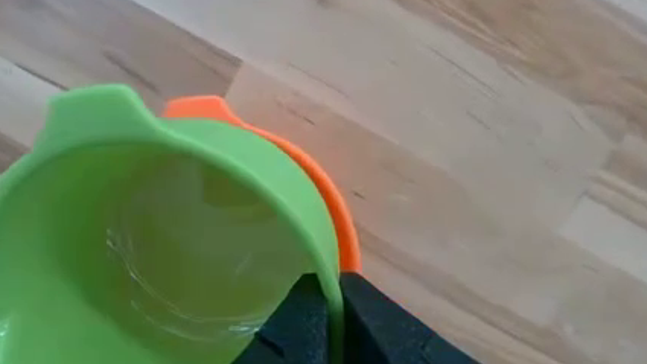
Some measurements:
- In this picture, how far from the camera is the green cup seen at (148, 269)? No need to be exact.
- Depth: 135 millimetres.
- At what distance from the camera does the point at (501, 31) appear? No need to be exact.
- The camera is 187 millimetres from the point at (501, 31).
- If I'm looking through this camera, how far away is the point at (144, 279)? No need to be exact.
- About 135 millimetres from the camera.
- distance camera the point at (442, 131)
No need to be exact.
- The camera is 192 millimetres from the point at (442, 131).
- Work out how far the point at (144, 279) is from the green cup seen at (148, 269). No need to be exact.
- Best guess: 3 millimetres.
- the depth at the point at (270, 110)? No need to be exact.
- It's about 192 millimetres away.
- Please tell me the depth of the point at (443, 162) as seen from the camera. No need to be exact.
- It's 193 millimetres away.
